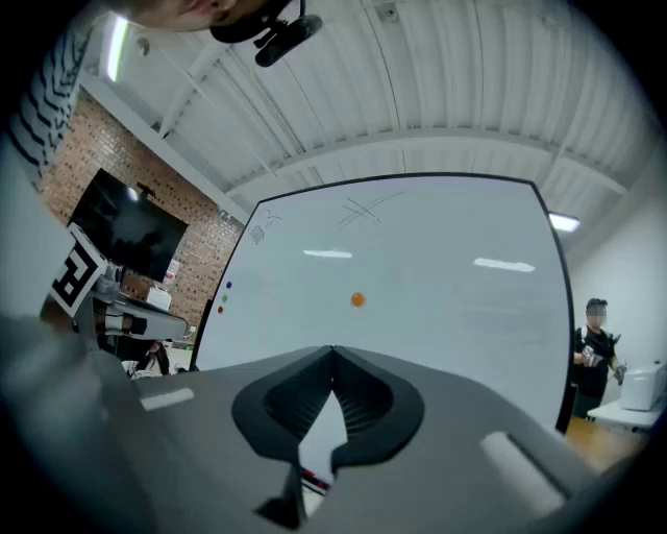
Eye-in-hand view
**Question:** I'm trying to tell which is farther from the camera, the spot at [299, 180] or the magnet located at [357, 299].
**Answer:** the spot at [299, 180]

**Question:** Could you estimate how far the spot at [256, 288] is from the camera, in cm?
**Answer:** 51.2 cm

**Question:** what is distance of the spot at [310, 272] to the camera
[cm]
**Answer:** 44.8 cm

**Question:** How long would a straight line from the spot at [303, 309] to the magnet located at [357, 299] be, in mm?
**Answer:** 147 mm

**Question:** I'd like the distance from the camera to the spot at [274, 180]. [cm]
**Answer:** 203.2 cm

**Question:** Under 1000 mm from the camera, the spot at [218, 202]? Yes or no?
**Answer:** no

